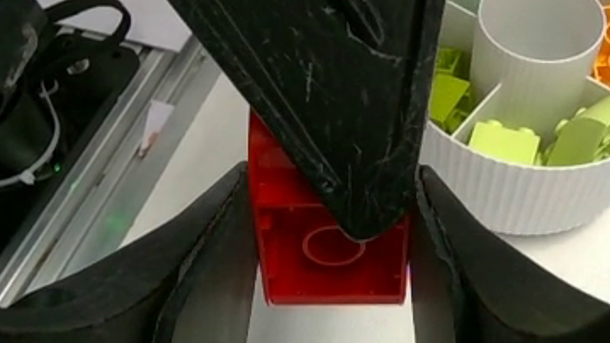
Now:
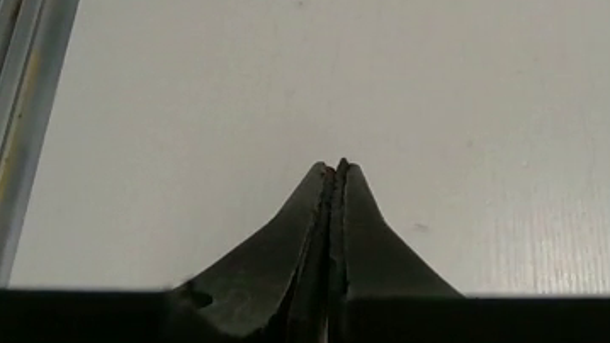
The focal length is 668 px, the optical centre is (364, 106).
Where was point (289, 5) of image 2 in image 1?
out of view
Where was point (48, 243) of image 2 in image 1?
out of view
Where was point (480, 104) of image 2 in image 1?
out of view
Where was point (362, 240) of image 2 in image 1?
on the gripper
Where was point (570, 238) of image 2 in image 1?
out of view
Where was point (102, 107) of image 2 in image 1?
out of view
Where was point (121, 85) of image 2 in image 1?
out of view
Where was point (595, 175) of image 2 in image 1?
out of view
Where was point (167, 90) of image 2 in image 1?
out of view
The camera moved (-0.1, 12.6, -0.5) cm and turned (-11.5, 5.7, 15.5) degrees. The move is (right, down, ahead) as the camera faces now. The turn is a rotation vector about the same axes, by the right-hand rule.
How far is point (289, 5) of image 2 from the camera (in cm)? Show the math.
In image 1: out of view, so can't triangulate
Estimated depth ≈ 37.6 cm
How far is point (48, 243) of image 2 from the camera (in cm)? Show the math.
In image 1: out of view, so can't triangulate
Estimated depth ≈ 33.3 cm
